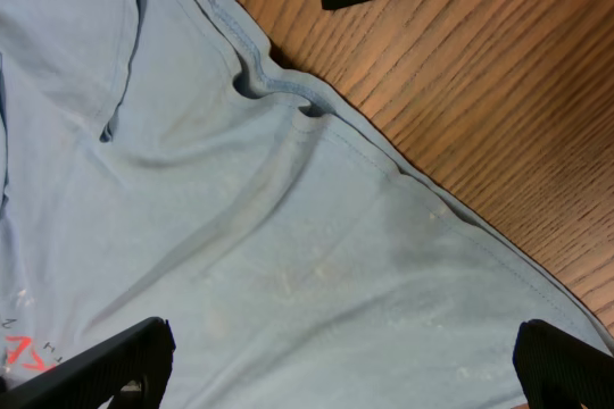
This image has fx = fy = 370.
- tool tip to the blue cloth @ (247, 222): 7 inches
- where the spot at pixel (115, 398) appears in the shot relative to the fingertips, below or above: below
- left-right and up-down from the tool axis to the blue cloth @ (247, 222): 3 inches left and 2 inches down
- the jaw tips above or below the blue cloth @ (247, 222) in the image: below
